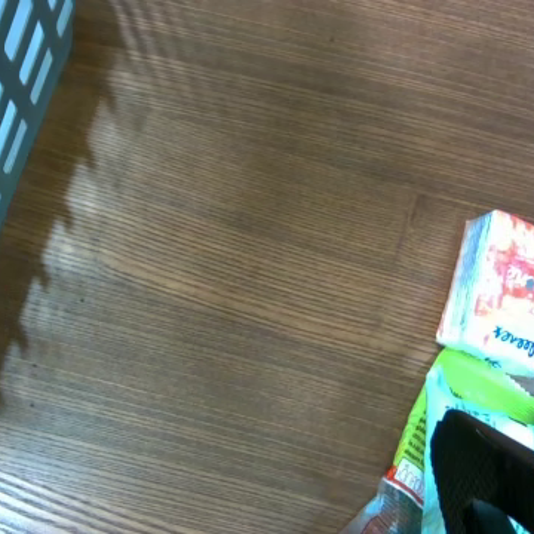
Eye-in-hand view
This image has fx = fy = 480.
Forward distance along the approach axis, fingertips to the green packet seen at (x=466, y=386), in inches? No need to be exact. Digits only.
5
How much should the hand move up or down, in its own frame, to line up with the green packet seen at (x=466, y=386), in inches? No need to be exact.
4 down
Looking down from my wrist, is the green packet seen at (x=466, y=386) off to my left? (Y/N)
N.
